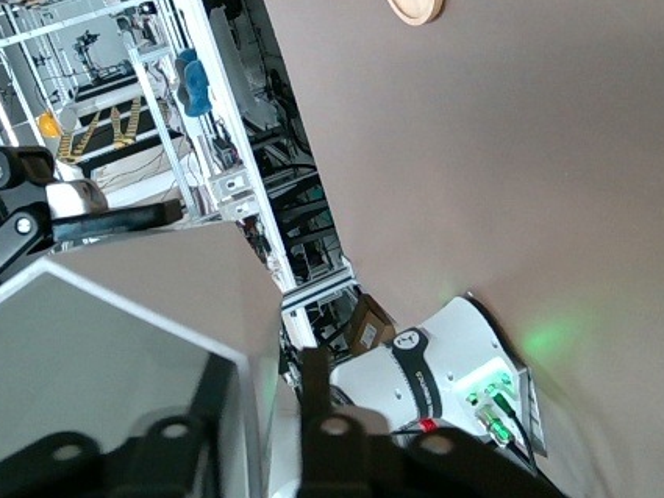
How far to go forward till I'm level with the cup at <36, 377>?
About 0.6 cm, forward only.
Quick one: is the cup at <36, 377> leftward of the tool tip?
yep
